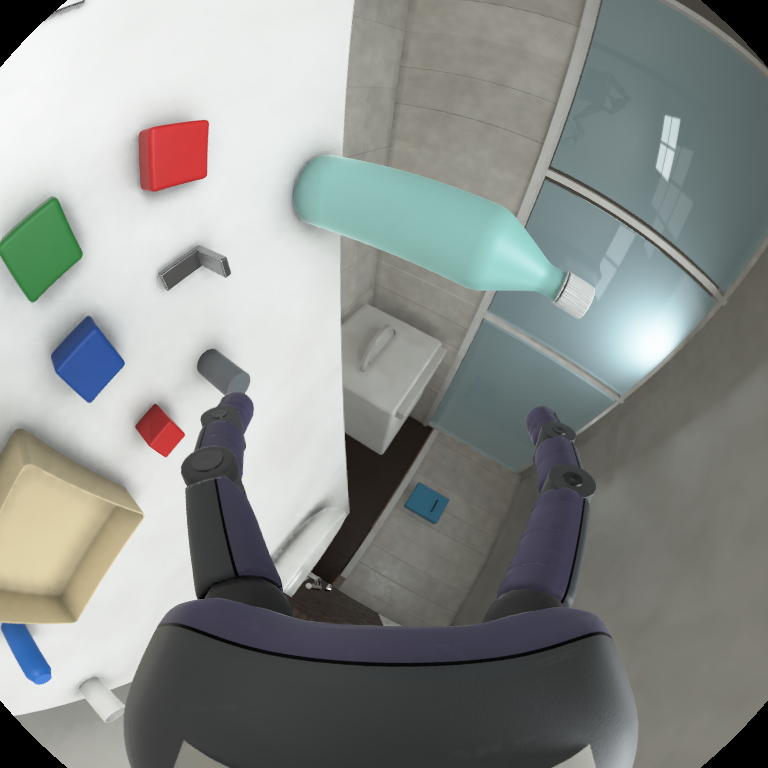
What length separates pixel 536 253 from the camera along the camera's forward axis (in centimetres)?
23.8

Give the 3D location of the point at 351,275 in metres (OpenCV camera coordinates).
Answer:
(-0.263, -0.878, 2.312)

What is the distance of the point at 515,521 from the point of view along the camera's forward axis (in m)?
3.212

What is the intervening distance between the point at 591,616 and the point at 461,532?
4.019 meters

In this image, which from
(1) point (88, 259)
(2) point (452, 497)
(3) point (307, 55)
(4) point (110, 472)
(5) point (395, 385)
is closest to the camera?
(1) point (88, 259)

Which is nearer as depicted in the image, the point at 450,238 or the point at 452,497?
the point at 450,238

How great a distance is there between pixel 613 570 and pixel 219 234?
7.580 ft

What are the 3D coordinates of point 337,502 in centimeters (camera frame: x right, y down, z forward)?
(-29.6, 75.4, 179.2)

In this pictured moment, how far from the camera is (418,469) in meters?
3.880

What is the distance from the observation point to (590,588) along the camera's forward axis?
52.04 inches

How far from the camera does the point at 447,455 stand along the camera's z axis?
4.024 m

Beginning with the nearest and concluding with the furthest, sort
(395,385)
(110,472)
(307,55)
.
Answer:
(307,55) → (110,472) → (395,385)

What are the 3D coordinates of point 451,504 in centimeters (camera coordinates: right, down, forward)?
(88.5, 158.0, 365.2)

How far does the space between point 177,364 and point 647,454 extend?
253.6cm

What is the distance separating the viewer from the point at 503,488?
3816 mm

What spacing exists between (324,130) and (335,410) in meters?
0.702

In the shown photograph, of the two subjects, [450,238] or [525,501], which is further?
[525,501]

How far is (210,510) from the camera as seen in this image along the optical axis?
62mm

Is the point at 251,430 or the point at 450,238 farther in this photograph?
the point at 251,430

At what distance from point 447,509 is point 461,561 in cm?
72.6

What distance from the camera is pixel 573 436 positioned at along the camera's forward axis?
0.344 ft

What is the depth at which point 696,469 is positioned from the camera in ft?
3.243

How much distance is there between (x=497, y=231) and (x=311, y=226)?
246 mm
